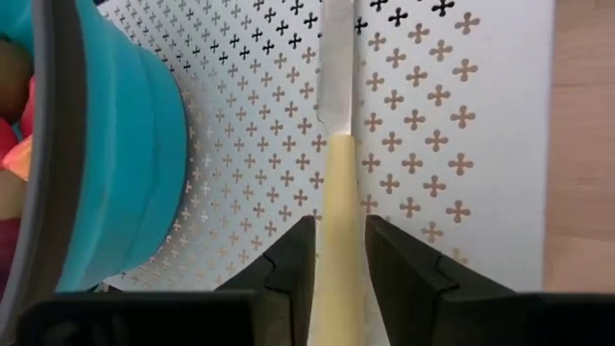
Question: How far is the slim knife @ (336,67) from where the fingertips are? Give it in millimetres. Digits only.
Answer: 65

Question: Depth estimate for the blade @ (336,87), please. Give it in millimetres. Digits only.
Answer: 127

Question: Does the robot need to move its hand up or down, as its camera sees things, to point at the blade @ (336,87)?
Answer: up

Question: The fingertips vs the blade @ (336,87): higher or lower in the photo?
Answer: lower

